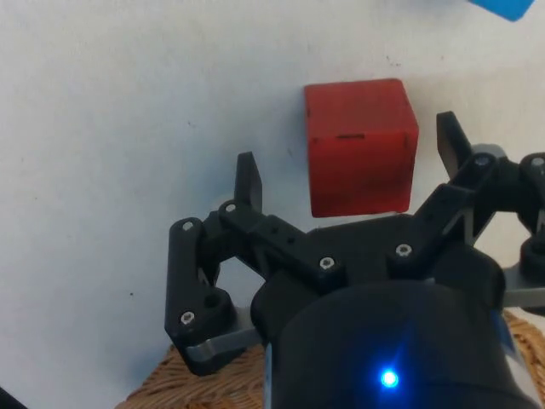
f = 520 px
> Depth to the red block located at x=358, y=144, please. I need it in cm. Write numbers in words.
Twenty-three centimetres
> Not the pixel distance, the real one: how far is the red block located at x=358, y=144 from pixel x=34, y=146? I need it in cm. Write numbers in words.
Nineteen centimetres
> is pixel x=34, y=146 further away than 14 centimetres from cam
Yes
